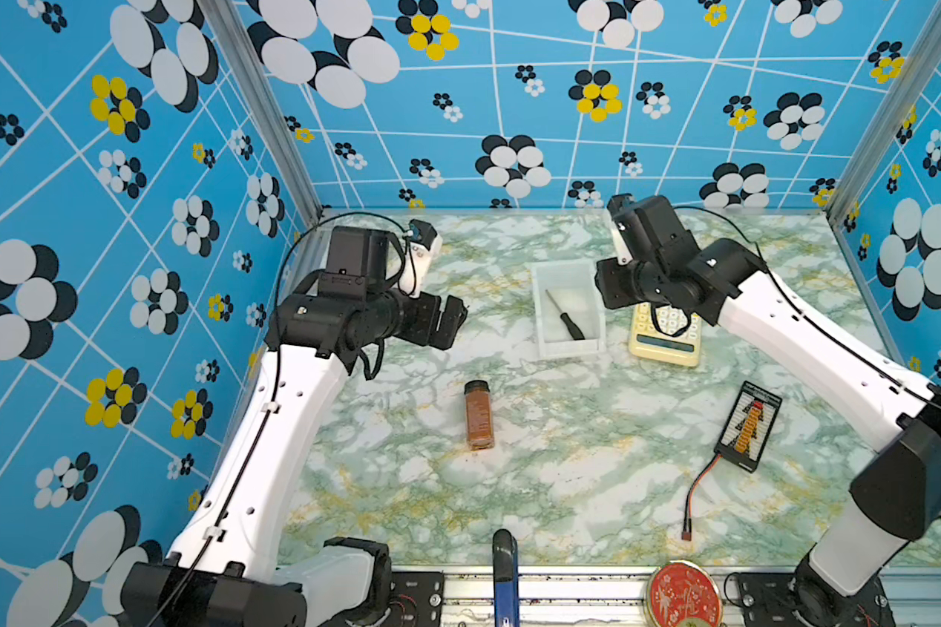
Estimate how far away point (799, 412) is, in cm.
92.5
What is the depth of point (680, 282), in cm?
56.9
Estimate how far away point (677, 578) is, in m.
0.74
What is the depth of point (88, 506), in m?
0.67
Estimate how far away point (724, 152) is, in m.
1.14
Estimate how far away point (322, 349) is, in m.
0.48
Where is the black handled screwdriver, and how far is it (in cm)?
(574, 330), 101.8 cm
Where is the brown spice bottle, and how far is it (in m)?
(479, 399), 0.910 m
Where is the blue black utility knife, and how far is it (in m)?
(505, 547), 0.759 m
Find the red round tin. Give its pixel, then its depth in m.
(685, 600), 0.718 m
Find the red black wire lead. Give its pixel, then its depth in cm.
(688, 531), 80.9 cm
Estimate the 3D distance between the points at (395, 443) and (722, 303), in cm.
61.5
